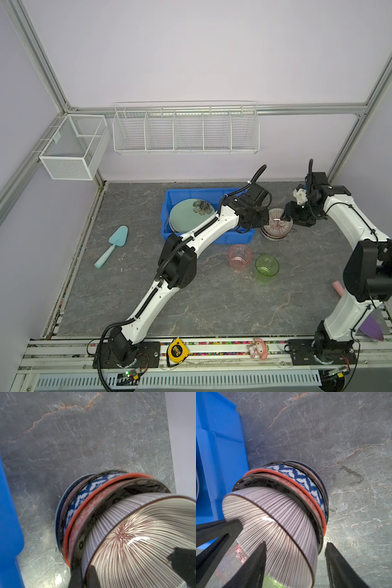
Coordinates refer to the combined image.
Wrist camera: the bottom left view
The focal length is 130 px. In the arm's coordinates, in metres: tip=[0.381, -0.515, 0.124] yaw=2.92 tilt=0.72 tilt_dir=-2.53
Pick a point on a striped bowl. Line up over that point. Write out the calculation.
Striped bowl: pixel (132, 547)
Where the gripper would land: (44, 543)
Gap right in the image ≈ 0.074 m
Gap up in the image ≈ 0.005 m (as if seen from straight overhead; perspective puts the point's pixel below the landing spot)
Image right, in the arm's axes = (cos(yaw), sin(yaw)) = (cos(2.92), sin(2.92)) = (-0.976, 0.220)
Image up, in the arm's axes = (-sin(yaw), cos(yaw)) = (-0.220, -0.976)
Move = gap right * image right + gap up * image up = 0.074 * (-0.976, 0.220) + 0.005 * (-0.220, -0.976) = (-0.073, 0.011) m
Goal = tip + move = (0.381, -0.515) + (-0.073, 0.011) = (0.308, -0.504) m
Length of the move = sqrt((-0.073)^2 + 0.011^2) = 0.074 m
Lined up to begin with (within 0.02 m)? 0.074 >= 0.02, so no
